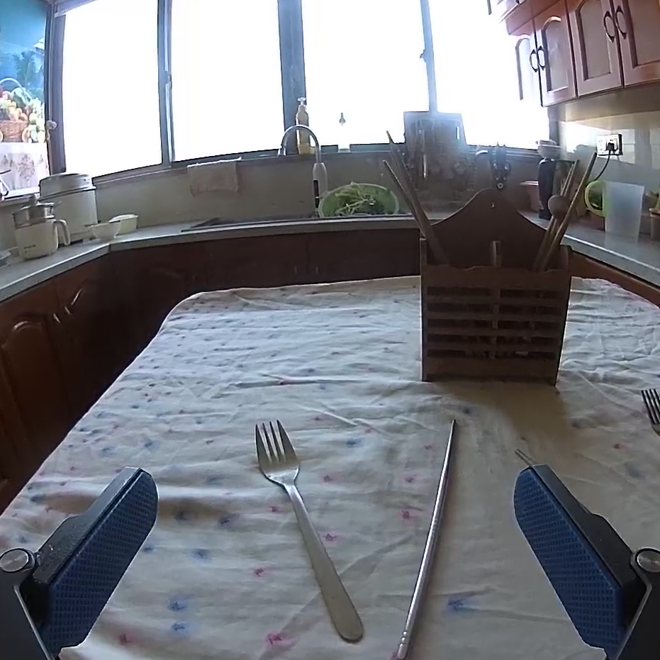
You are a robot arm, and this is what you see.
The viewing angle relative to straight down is 70 deg.
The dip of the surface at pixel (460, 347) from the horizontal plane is 89 deg.
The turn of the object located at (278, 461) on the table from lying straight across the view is 69 deg.
